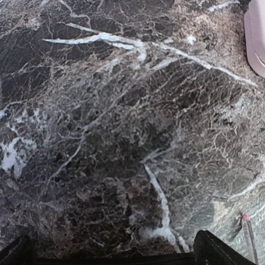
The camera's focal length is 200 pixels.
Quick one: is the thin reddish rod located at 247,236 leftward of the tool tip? no
